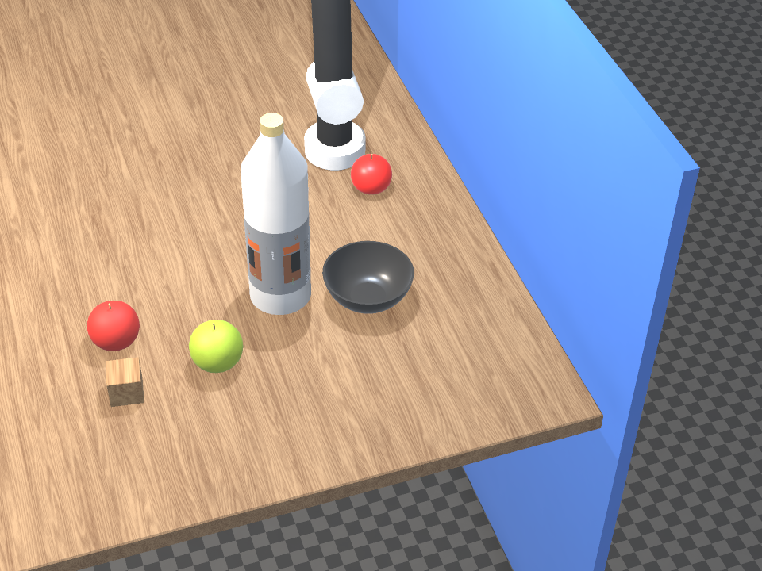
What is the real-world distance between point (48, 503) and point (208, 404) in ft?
0.801

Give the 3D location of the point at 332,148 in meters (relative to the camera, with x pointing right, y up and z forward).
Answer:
(-0.077, 0.215, 2.107)

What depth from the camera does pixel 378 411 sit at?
1772 mm

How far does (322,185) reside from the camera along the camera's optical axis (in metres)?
2.096

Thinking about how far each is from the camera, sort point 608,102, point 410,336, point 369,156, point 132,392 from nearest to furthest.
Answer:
1. point 608,102
2. point 132,392
3. point 410,336
4. point 369,156

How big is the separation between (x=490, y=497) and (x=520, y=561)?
0.141 m

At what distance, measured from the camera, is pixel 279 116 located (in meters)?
1.714

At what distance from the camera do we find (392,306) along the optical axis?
1875 mm

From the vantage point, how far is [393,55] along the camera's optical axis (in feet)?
7.961

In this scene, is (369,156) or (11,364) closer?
(11,364)

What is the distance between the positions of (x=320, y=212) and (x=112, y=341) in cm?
41.1

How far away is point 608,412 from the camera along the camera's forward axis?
1840mm

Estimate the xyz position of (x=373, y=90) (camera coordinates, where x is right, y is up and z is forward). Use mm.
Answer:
(-13, 332, 2277)

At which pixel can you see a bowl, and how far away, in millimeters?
(367,276), 1944 millimeters

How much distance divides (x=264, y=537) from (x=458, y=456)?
2.757ft

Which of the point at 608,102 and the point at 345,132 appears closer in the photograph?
the point at 608,102

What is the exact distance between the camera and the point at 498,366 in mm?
1831

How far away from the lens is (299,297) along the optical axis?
1.887 meters
